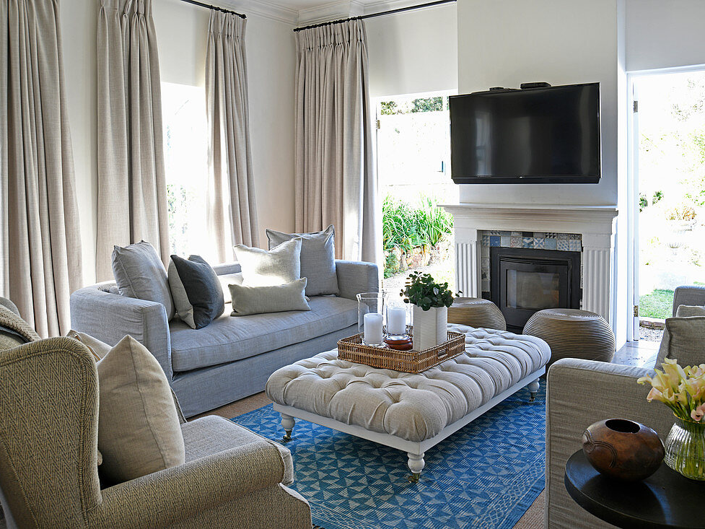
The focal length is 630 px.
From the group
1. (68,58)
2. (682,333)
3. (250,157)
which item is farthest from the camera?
(250,157)

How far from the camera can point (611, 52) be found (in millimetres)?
4473

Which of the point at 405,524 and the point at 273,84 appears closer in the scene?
the point at 405,524

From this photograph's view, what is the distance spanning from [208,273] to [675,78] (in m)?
3.61

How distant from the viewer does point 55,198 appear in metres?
4.23

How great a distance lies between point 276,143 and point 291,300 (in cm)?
239

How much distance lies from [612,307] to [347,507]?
2899 millimetres

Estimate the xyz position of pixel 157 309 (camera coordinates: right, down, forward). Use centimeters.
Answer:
(-102, 24, 335)

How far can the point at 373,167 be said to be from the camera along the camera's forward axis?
600 centimetres

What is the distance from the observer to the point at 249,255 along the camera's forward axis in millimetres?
4403

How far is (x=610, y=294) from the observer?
4.59 meters

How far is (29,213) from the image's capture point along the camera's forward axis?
4.12 metres

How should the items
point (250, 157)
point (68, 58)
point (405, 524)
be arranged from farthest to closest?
point (250, 157) → point (68, 58) → point (405, 524)

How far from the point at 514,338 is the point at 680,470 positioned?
215cm

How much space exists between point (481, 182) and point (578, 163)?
0.79 m

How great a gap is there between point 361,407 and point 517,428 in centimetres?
102

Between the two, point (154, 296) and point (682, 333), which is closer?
point (682, 333)

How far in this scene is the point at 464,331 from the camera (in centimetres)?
377

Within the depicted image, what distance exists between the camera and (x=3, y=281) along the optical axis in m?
4.01

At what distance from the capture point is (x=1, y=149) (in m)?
3.98

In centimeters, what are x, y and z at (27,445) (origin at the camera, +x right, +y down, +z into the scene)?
(-69, 38, 135)

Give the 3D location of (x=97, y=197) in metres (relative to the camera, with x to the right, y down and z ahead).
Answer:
(-1.86, -0.49, 4.64)

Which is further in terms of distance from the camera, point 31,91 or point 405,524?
point 31,91
